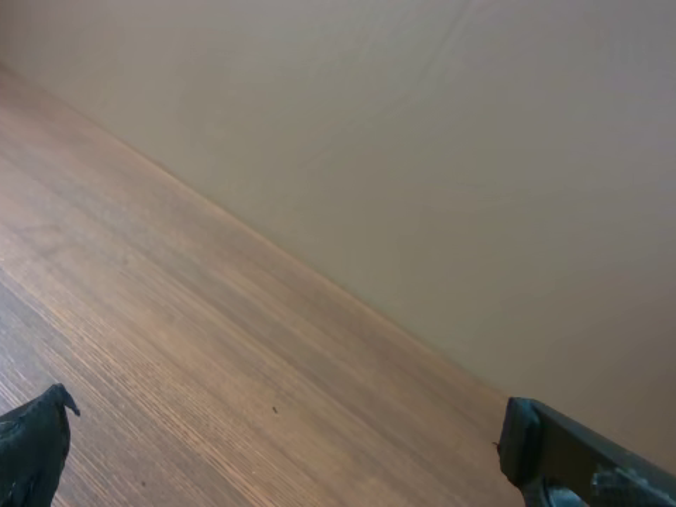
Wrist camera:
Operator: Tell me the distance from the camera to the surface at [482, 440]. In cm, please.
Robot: ~49.7 cm
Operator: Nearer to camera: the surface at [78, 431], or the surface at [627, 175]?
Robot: the surface at [78, 431]
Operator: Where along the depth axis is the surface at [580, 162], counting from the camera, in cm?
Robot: ~54.7 cm
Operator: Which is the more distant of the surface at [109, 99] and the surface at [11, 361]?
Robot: the surface at [109, 99]
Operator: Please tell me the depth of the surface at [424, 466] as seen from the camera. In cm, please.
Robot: ~41.4 cm
